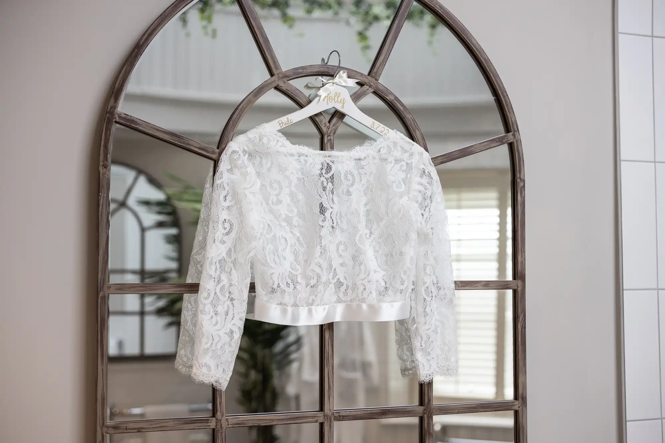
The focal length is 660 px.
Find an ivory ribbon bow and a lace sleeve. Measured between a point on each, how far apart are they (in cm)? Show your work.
Ivory ribbon bow: pixel (331, 83), depth ≈ 123.5 cm
Lace sleeve: pixel (223, 272), depth ≈ 113.4 cm
Gap across the image ≈ 39.1 cm
Depth gap = 123.5 − 113.4 = 10.1 cm
Total distance = √(gap across the image² + depth gap²) = √(39.1² + 10.1²) = 40.4 cm
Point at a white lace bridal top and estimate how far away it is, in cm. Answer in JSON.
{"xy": [321, 251], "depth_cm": 117.8}
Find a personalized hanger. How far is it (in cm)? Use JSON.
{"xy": [331, 101], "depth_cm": 123.3}
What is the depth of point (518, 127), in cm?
138.2
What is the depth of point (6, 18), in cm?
120.0
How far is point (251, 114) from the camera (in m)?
1.253
